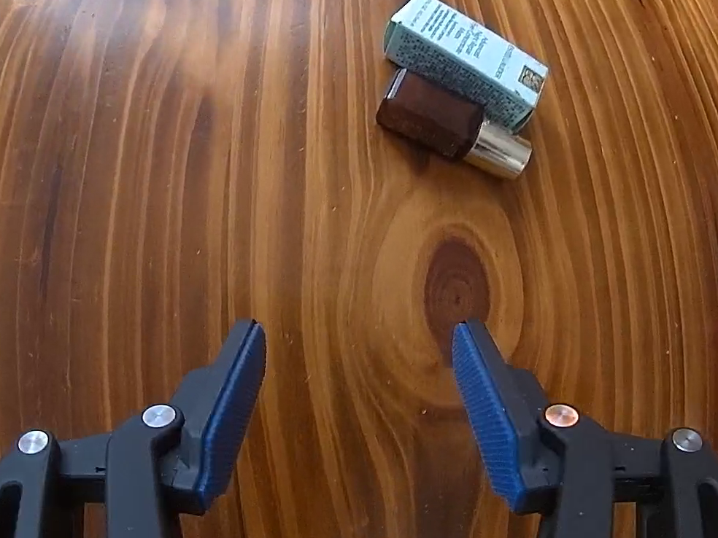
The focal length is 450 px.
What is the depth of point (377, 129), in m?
0.172
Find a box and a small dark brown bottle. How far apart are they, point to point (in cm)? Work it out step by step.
Box: at (429, 37), depth ~ 15.9 cm
Small dark brown bottle: at (417, 109), depth ~ 15.6 cm
Gap across the image ~ 3.0 cm
Depth gap = 15.9 - 15.6 = 0.3 cm
Straight-line distance = sqrt(gap across the image**2 + depth gap**2) = sqrt(3.0**2 + 0.3**2) = 3.0 cm
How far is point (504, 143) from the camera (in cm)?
15.8
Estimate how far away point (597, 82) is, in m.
0.199
